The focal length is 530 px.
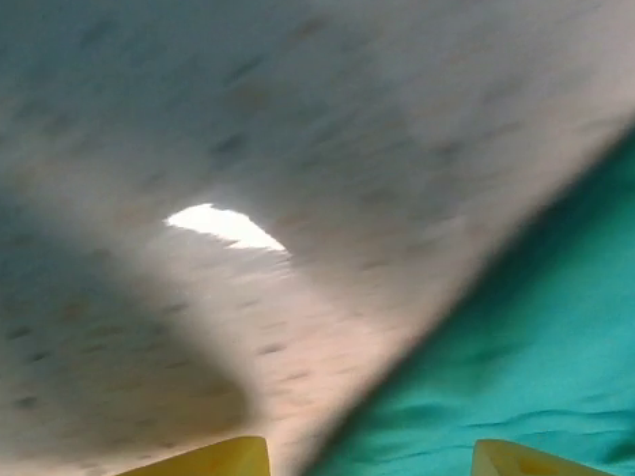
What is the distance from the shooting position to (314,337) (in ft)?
0.291

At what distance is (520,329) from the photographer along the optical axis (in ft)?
0.316

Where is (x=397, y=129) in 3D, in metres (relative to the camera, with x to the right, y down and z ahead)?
(0.011, -0.014, 0.069)

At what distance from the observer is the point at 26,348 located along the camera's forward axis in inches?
2.90

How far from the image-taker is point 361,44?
0.061 metres

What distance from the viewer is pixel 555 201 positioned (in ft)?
0.280

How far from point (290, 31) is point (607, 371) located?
106mm

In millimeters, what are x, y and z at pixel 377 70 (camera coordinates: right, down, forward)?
(7, -20, 64)

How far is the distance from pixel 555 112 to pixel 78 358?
3.03 inches

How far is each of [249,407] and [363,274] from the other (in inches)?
1.32

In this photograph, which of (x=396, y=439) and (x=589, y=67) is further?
(x=396, y=439)

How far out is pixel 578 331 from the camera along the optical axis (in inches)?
3.98

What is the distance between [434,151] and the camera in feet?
0.239

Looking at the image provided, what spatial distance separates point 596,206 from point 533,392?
4.8cm

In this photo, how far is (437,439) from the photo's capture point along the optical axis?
0.113 meters

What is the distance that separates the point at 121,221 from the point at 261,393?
0.139 feet

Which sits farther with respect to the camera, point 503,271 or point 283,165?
point 503,271

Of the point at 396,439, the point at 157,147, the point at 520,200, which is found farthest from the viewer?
the point at 396,439

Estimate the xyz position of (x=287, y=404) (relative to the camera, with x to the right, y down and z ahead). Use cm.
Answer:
(-0.5, 3.1, 9.8)

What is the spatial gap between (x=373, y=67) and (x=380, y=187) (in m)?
0.017

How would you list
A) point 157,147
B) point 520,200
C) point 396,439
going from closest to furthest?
point 157,147 < point 520,200 < point 396,439

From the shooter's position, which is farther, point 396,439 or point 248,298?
point 396,439

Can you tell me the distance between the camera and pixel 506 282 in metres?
0.093
